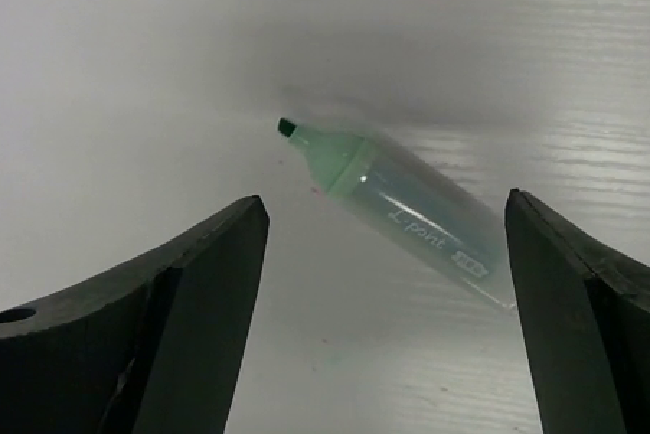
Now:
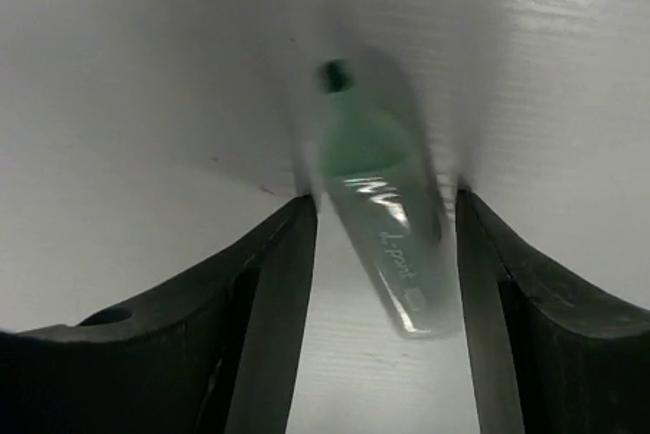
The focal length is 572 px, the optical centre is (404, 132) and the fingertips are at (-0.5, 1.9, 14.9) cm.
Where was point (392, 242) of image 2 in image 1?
[403, 219]
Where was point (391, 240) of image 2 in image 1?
[400, 217]
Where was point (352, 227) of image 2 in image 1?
[367, 219]
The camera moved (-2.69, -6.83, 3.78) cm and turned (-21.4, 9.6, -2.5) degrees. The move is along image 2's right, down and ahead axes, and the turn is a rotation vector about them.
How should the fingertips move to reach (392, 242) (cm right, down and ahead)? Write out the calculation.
In image 1: (403, 219)
Lens distortion: small
Corrected for the turn = (403, 219) rotated by (21.4, -9.6, 2.5) degrees = (305, -1)
Disparity in y = -1 − 242 = -243 px
Pixels from centre = -1 − 132 = -133 px
Depth = (focal length × move down − pixels from centre × move ahead) ÷ disparity = (572 × (-6.83) − (-133) × 3.78) ÷ (-243) = (-3906.76 − (-502.74)) ÷ (-243) = -3404.02 ÷ (-243) = 14.0 cm
Right of the camera = (x − centre x) × depth ÷ focal length = (392 − 404) × 14.0 ÷ 572 = -0.3 cm
Down from the camera = (y − centre y) × depth ÷ focal length = (242 − 132) × 14.0 ÷ 572 = 2.7 cm
From the fingertips = (right, down, depth) − fingertips = (-0.3, 2.7, 14.0) − (-0.5, 1.9, 14.9) = (0.2, 0.8, -0.9) cm
Between the fingers? yes
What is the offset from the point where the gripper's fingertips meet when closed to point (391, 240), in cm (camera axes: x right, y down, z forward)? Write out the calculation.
In image 1: (400, 217)
Lens distortion: small
Corrected for the turn = (400, 217) rotated by (21.4, -9.6, 2.5) degrees = (302, -3)
Disparity in y = -3 − 240 = -243 px
Pixels from centre = -3 − 132 = -135 px
Depth = (focal length × move down − pixels from centre × move ahead) ÷ disparity = (572 × (-6.83) − (-135) × 3.78) ÷ (-243) = (-3906.76 − (-510.3)) ÷ (-243) = -3396.46 ÷ (-243) = 14.0 cm
Right of the camera = (x − centre x) × depth ÷ focal length = (391 − 404) × 14.0 ÷ 572 = -0.3 cm
Down from the camera = (y − centre y) × depth ÷ focal length = (240 − 132) × 14.0 ÷ 572 = 2.6 cm
From the fingertips = (right, down, depth) − fingertips = (-0.3, 2.6, 14.0) − (-0.5, 1.9, 14.9) = (0.2, 0.7, -0.9) cm
Between the fingers? yes
